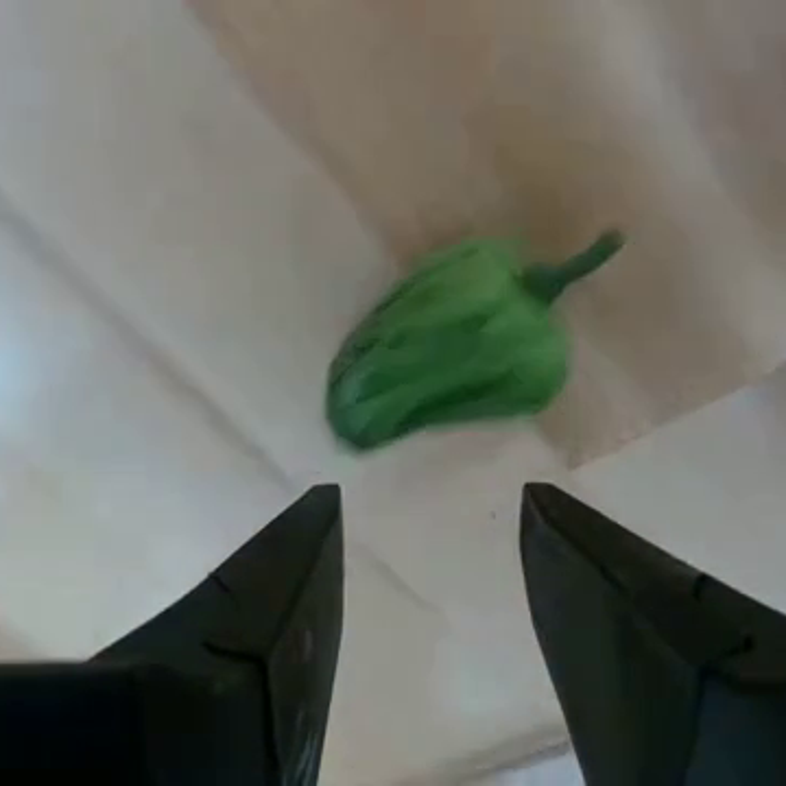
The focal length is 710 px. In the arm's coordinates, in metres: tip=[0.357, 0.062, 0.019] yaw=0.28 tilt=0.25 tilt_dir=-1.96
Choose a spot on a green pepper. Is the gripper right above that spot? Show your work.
Green pepper: at (455, 356)
Going straight down, the gripper lands at: (446, 435)
Gap right in the picture ~ 0.001 m
Gap up in the picture ~ 0.022 m
Picture right, in the arm's axes = (cos(yaw), sin(yaw)) = (cos(0.28), sin(0.28)) = (0.961, 0.276)
Picture up, in the arm's axes = (-sin(yaw), cos(yaw)) = (-0.276, 0.961)
Move = gap right * picture right + gap up * picture up = 0.001 * (0.961, 0.276) + 0.022 * (-0.276, 0.961) = (-0.005, 0.021) m
Goal = tip + move = (0.357, 0.062) + (-0.005, 0.021) = (0.352, 0.083) m
Distance to move = sqrt((-0.005)**2 + 0.021**2) = 0.022 m
Lined up (within 0.02 m)? 0.022 >= 0.02, so no
